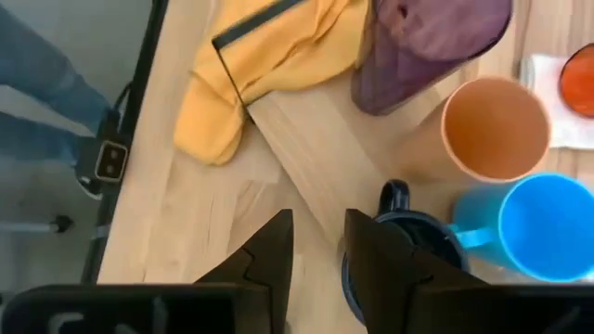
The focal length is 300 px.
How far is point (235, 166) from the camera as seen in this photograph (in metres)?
0.384

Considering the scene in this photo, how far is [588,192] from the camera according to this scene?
0.243 meters

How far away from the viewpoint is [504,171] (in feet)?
0.723

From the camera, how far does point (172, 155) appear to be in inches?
15.20

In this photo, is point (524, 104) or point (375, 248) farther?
point (524, 104)

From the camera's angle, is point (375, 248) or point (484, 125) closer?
point (375, 248)

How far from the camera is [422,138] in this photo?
0.814 feet

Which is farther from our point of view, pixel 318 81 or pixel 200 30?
pixel 200 30

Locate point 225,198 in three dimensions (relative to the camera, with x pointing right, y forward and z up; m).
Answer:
(-0.087, 0.379, -0.036)

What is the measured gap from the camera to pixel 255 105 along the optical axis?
34.8cm

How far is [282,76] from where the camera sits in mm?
340

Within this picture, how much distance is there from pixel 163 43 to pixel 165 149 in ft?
0.482

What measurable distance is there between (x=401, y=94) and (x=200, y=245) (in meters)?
0.287

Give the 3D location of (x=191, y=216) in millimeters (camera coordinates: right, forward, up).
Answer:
(-130, 377, -59)

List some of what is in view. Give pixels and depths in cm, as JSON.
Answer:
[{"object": "wooden shelf", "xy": [316, 176], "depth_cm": 33.8}]

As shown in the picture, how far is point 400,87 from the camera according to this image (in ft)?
0.793

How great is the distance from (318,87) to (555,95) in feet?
1.013

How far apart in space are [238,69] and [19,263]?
4.537 feet
